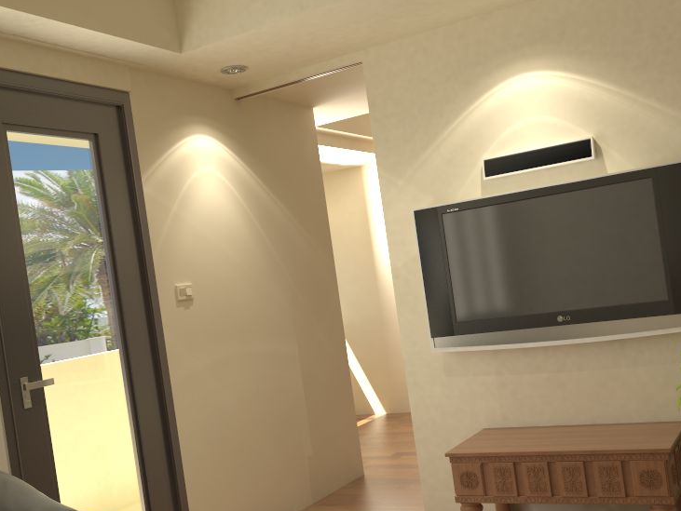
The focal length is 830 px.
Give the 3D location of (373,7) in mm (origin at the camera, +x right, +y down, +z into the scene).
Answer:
(152, -1148, 3893)

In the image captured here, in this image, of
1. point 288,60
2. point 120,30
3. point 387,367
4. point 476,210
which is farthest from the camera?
point 387,367

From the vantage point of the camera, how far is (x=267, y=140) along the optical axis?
209 inches

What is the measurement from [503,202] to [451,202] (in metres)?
0.28

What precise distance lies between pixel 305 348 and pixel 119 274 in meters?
1.61

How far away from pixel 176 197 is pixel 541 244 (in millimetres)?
1928

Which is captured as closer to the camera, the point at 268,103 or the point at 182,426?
the point at 182,426

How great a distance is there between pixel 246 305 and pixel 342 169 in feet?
12.3

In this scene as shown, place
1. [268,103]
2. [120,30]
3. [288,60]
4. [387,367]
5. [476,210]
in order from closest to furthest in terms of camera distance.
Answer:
[120,30], [476,210], [288,60], [268,103], [387,367]

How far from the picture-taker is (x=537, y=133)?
162 inches

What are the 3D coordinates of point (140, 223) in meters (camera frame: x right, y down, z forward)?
(-1.01, -0.16, 4.19)

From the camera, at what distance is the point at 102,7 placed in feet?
12.3

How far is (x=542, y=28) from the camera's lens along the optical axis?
4.08m

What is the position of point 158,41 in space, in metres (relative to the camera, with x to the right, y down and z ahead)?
(-0.88, -1.03, 4.06)

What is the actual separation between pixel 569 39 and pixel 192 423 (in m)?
2.71

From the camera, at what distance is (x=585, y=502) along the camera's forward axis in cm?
353

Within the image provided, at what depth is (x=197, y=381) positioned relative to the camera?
4.39m

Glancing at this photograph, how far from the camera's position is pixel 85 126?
158 inches

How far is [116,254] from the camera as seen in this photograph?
4.06 metres

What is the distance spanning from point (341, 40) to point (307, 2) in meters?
0.54

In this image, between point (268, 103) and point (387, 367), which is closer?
point (268, 103)

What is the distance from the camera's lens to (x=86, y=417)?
12.4 ft

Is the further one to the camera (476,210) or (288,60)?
(288,60)
